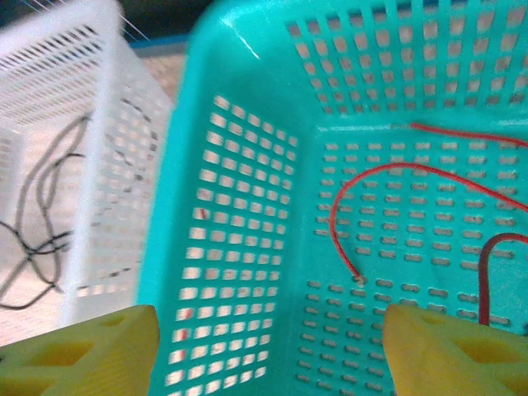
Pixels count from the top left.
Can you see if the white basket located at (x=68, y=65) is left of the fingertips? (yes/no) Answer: Yes.
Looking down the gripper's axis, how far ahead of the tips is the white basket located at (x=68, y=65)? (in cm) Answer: 25.6 cm.
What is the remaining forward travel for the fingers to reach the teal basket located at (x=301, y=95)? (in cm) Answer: 14.9 cm.
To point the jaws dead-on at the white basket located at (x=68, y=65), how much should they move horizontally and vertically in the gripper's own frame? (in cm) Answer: 18.7 cm to the left and 5.4 cm up.
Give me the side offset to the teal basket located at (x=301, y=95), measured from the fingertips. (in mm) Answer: 21 mm to the right.
